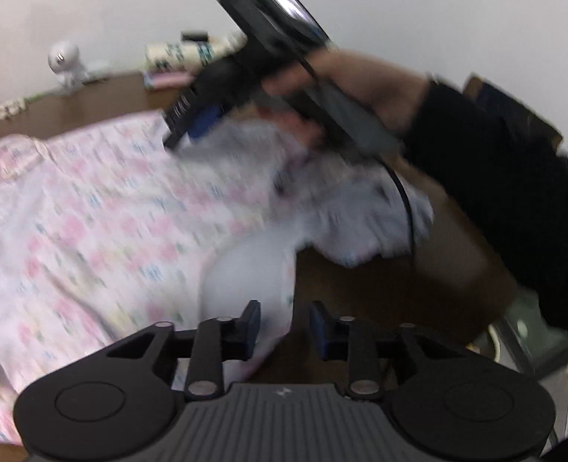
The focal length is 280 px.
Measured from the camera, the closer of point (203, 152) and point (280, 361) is point (280, 361).
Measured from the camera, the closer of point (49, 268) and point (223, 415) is point (223, 415).
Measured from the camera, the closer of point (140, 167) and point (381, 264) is point (381, 264).
